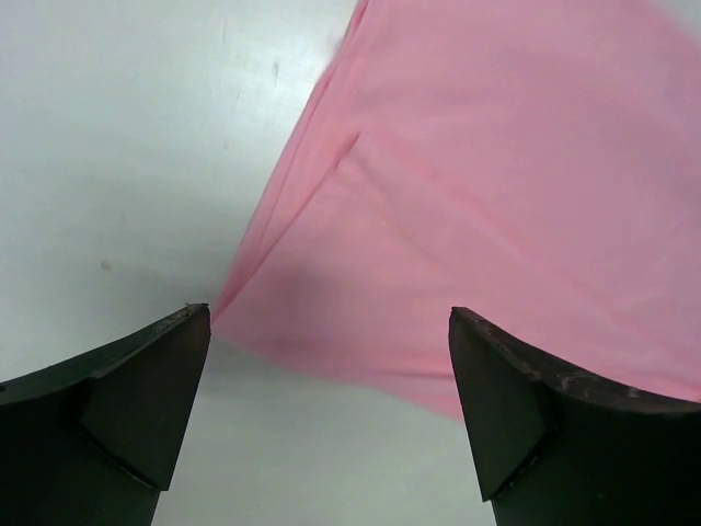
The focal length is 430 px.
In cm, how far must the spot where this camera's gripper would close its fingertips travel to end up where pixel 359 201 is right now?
13.3

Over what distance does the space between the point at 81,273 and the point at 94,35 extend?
0.13 meters

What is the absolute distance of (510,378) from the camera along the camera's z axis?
9.3 centimetres

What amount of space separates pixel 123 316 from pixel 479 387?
0.747 feet

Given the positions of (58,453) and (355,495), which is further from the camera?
(355,495)

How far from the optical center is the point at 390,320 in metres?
0.29

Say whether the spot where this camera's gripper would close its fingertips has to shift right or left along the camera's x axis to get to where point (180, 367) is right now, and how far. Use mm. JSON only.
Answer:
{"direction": "left", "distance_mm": 42}

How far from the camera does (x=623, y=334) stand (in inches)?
12.62

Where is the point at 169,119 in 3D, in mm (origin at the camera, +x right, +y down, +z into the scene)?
(-98, -83, 241)

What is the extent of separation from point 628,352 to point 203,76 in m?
0.35

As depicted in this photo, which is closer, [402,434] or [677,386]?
[402,434]

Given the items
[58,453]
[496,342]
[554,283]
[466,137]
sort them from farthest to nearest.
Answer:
[554,283] > [466,137] > [496,342] > [58,453]

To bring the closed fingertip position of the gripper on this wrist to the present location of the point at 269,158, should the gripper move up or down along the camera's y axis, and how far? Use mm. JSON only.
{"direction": "up", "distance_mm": 81}

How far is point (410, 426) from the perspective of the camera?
0.31 metres

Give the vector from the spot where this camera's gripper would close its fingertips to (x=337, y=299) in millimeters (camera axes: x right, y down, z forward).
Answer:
(3, 5, 133)

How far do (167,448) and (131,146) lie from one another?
0.611 ft

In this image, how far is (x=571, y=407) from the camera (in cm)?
6.8

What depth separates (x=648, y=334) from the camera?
0.32m

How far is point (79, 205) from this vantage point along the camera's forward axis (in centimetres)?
24.5

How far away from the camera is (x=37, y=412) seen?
68mm

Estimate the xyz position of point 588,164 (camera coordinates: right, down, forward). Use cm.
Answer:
(16.4, -6.8, 28.4)

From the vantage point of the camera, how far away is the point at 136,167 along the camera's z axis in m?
0.24

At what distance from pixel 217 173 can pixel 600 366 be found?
31.1 cm

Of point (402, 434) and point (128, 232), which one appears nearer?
point (128, 232)

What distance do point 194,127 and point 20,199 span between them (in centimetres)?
10.6

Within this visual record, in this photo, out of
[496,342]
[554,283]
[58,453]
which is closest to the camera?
[58,453]

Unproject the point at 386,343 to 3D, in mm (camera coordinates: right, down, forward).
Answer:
(30, 52, 295)
